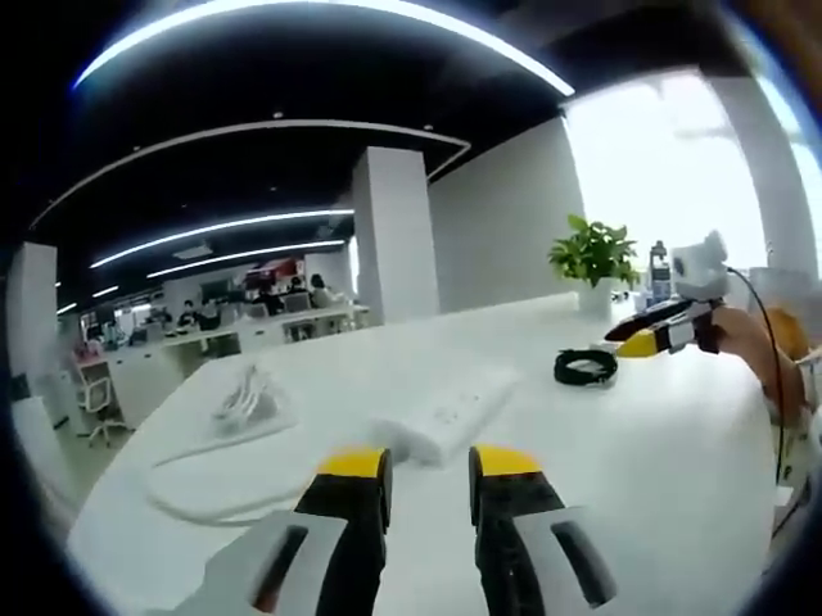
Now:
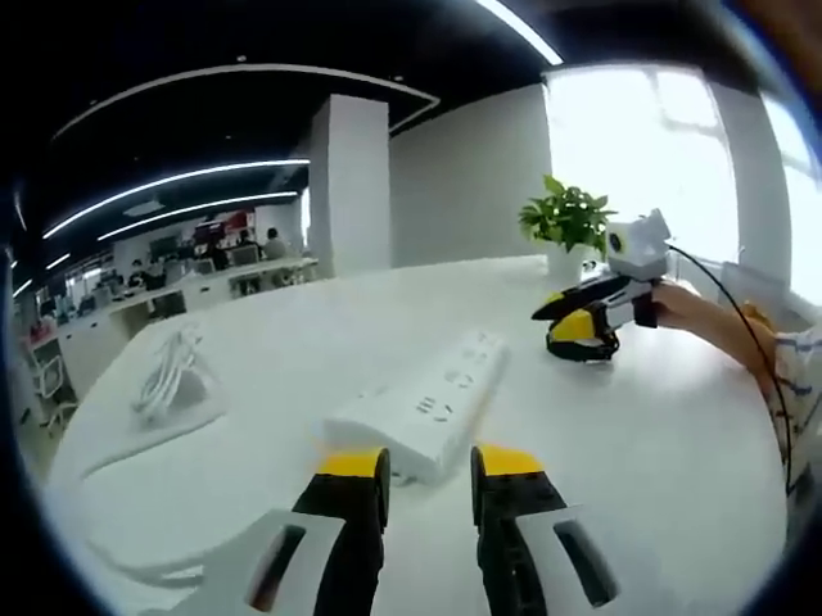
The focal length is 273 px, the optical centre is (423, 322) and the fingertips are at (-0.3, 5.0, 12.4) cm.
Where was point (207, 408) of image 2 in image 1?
[281, 419]
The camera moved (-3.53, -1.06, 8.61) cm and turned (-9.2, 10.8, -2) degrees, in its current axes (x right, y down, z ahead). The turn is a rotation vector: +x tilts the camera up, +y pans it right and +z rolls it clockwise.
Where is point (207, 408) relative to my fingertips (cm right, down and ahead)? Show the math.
Same point in image 1: (281, 419)
Lens distortion: too large to triangulate
Depth by eye ≈ 17.7 cm
Right of the camera ≈ -19.3 cm
Down from the camera ≈ 7.7 cm
Offset = (right, down, depth) - fingertips = (-19.3, 7.7, 17.7) - (-0.3, 5.0, 12.4) = (-19.0, 2.7, 5.3) cm
Between the fingers? no
